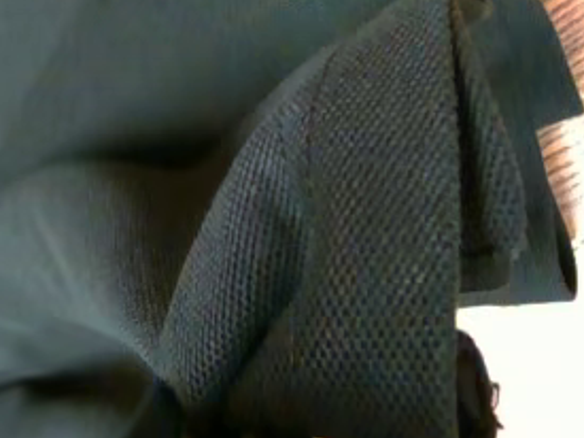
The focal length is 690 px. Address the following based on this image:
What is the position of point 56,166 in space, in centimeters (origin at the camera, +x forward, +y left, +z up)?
(22.5, 8.0, 1.7)

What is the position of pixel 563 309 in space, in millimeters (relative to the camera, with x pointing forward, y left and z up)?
(203, -74, -24)

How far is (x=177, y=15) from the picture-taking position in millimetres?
194

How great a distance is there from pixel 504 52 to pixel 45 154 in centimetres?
15.6

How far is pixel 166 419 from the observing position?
0.08 metres

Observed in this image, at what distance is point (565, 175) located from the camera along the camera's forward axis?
0.18 metres

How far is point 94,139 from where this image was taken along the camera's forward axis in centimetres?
22.7

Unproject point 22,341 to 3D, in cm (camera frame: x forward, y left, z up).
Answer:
(28.1, 11.2, -5.1)

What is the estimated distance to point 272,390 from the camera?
8.8cm

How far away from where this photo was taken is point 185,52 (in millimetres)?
199

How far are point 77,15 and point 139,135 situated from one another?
4.3 cm

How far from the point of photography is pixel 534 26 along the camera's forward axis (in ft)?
0.54

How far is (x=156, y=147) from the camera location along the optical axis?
22.1 centimetres

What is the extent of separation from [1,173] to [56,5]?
0.251ft

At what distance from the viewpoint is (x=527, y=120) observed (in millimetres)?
176
